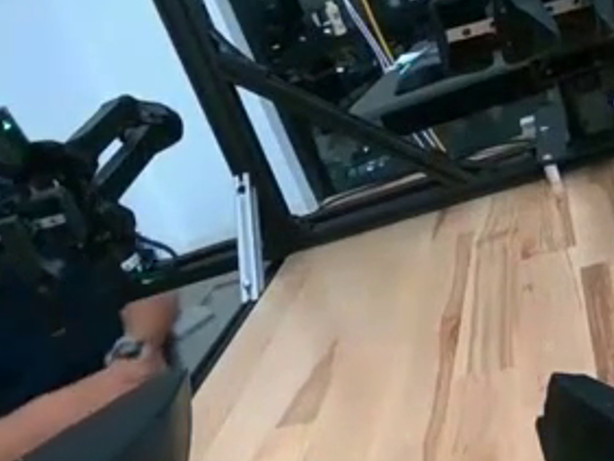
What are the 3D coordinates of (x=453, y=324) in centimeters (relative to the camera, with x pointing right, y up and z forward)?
(10.7, -6.9, 52.5)

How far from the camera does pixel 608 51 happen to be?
2.226 ft

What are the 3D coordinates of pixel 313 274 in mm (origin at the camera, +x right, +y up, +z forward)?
(6, -46, 740)

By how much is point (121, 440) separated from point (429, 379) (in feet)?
1.338

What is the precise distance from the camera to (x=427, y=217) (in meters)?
0.762

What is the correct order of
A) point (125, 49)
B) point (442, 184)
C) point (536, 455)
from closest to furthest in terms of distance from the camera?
point (536, 455) → point (442, 184) → point (125, 49)

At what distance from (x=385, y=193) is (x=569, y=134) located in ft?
0.667

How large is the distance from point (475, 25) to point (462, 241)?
0.205 m

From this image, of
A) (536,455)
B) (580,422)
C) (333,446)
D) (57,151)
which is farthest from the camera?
(57,151)

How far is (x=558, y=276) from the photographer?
526 mm

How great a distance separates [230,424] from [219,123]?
383 mm

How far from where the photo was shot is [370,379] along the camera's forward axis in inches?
19.59

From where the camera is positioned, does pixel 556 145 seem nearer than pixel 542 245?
No

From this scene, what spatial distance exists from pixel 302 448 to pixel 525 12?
13.49 inches

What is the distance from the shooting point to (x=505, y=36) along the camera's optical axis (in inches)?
21.30

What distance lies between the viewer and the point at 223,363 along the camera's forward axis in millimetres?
620

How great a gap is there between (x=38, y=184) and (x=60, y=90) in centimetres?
159.5

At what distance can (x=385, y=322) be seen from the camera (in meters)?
0.570

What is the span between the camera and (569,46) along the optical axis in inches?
20.79

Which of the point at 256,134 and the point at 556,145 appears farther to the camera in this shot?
the point at 256,134

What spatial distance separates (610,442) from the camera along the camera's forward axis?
0.275 ft

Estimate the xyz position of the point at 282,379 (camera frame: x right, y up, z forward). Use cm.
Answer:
(-1.9, -11.5, 55.0)

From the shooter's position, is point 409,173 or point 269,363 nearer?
point 269,363
